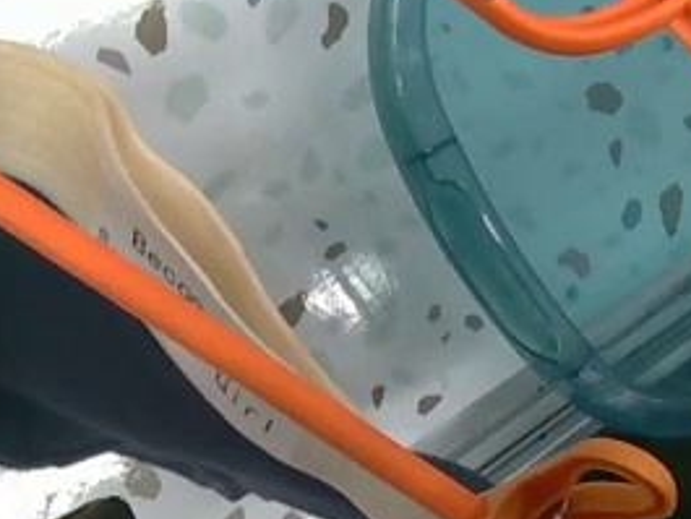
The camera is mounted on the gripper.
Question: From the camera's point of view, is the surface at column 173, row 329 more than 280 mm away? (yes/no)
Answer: No.

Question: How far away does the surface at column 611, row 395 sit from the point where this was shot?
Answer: Around 388 mm.

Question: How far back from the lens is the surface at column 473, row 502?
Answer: Around 162 mm.

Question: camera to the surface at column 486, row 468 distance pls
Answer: Around 460 mm.

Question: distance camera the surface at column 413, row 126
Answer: Around 352 mm.

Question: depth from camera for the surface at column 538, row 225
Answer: Around 470 mm.

